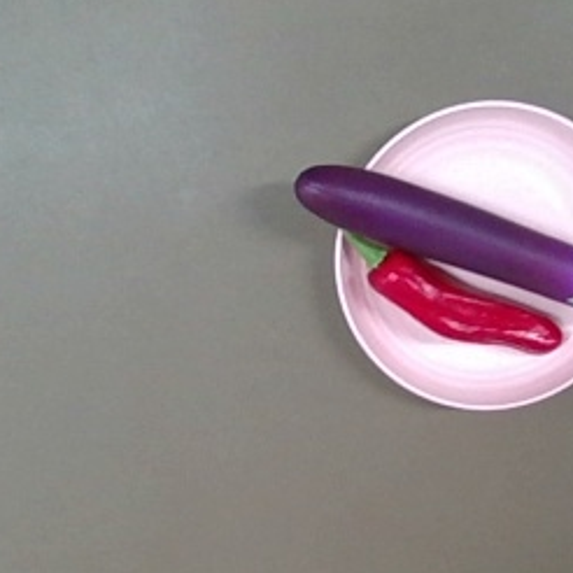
### The chili pepper @ 425,289 less wide than 2 centimetres? True or false?
False.

### Estimate, in the real 3D scene, the distance from the round shallow pale pink plate @ 511,159 to the chili pepper @ 425,289. Give it in cm. Round it. Spell it out.
Eleven centimetres.

### how long is the chili pepper @ 425,289 actually, not in the image
Give it in cm. Round it. Spell it out.
Thirteen centimetres.

### How far is the round shallow pale pink plate @ 511,159 from where the picture was taken, in cm? Round it. Spell it out.
Fifty-nine centimetres.

